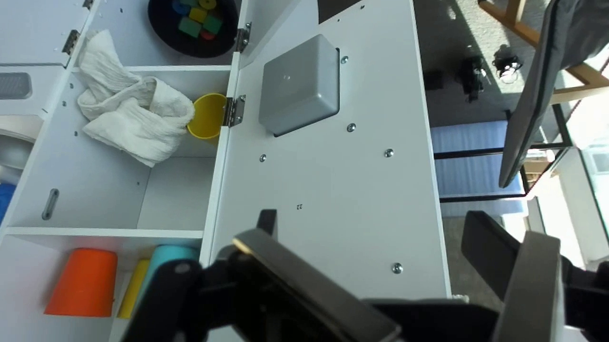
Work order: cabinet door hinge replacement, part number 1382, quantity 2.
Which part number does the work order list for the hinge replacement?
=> The work order lists part number 1382.
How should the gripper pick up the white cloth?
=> Pinch a loose fold of it and lift slowly, taking care not to knock the yellow cup beside it.
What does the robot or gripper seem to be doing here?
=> It seems to be reaching around an open white cabinet, perhaps to take something out or put something away, though the exact task isn't clear.
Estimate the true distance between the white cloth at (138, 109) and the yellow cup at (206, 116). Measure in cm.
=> 10.1 centimeters.
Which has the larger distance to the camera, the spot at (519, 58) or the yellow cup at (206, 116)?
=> The spot at (519, 58).
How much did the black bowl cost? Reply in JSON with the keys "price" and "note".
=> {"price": null, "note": "The photo doesn't show what the bowl cost, so I can't tell."}
